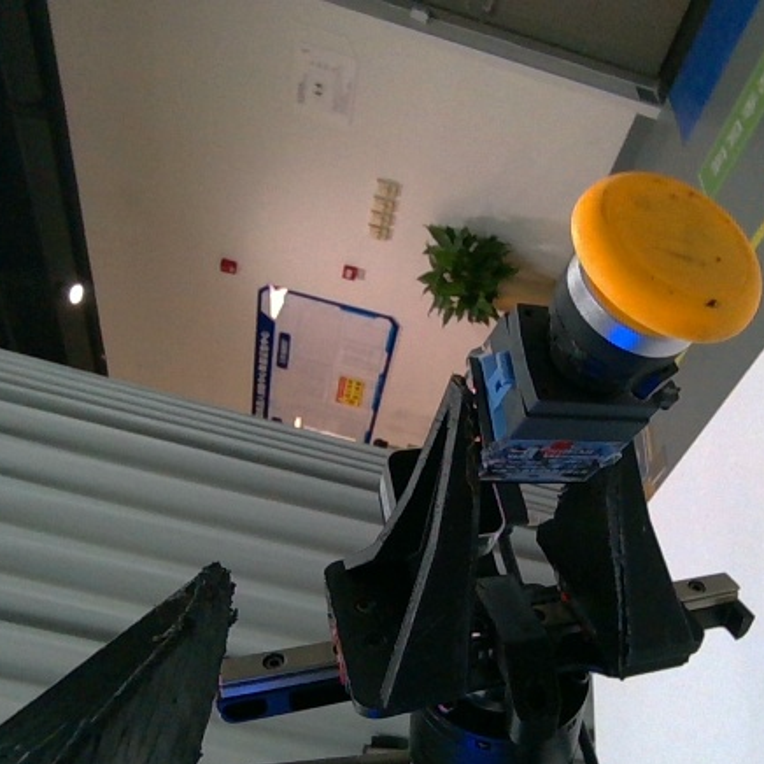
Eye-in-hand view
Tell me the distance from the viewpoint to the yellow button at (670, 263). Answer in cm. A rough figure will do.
12 cm.
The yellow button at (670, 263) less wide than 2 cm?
No.
